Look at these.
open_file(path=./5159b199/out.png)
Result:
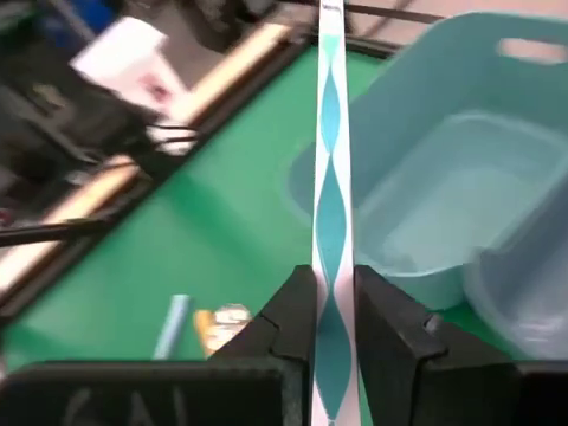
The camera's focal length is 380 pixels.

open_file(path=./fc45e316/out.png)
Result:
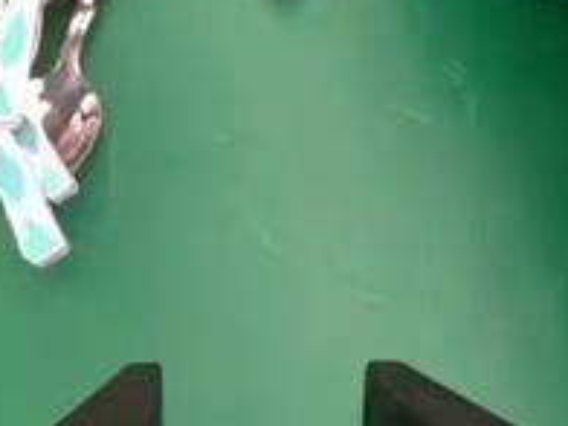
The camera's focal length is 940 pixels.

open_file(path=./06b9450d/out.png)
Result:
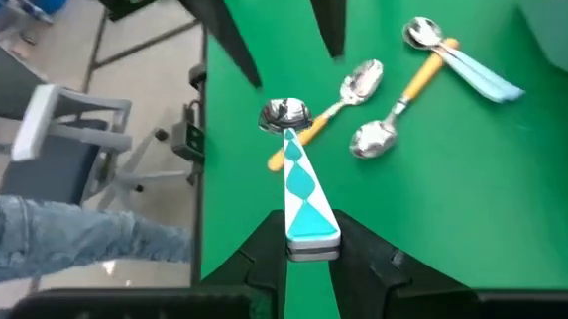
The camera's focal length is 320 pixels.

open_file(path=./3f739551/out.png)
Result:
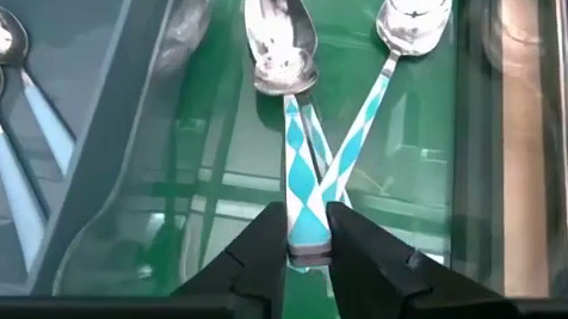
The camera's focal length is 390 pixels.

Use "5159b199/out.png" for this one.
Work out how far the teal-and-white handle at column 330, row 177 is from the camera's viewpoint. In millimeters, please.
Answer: ~114 millimeters
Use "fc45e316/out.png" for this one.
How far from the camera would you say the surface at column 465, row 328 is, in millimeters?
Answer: ~339 millimeters
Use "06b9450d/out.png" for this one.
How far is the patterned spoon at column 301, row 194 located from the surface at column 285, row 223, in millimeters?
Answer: ~18 millimeters
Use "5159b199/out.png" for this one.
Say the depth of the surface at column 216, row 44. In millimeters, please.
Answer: ~2719 millimeters
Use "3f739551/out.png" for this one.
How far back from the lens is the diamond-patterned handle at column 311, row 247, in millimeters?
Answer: ~93 millimeters
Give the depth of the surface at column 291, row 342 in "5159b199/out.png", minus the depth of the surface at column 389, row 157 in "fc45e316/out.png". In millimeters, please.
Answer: -296 millimeters
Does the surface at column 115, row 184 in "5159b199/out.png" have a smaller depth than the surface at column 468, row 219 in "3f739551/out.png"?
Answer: no
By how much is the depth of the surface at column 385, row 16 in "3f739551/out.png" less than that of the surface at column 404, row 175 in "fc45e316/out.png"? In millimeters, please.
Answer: 122 millimeters
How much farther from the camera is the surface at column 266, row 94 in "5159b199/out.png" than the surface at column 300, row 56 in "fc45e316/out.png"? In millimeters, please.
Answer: 297 millimeters
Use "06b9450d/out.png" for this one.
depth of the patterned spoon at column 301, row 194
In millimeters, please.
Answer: ~108 millimeters
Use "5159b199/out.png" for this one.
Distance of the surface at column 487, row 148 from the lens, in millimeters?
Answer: ~412 millimeters
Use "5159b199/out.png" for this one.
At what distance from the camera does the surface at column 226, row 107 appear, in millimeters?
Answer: ~673 millimeters
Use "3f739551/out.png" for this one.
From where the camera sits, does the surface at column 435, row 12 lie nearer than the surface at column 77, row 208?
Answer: no
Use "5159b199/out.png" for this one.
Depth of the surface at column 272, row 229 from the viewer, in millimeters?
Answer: ~486 millimeters
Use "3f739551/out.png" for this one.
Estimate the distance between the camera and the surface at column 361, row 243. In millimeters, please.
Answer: ~79 millimeters
